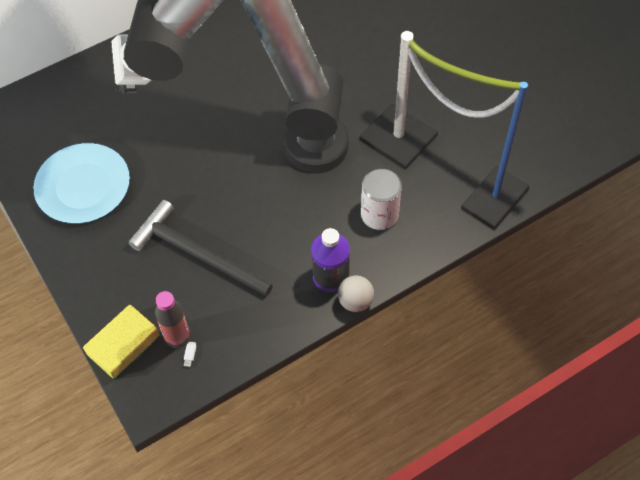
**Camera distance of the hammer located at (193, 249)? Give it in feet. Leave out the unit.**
6.1

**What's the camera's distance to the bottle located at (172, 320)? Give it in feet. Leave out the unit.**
5.5

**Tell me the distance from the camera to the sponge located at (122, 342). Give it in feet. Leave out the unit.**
5.7

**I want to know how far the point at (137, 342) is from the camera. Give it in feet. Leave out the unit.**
5.7

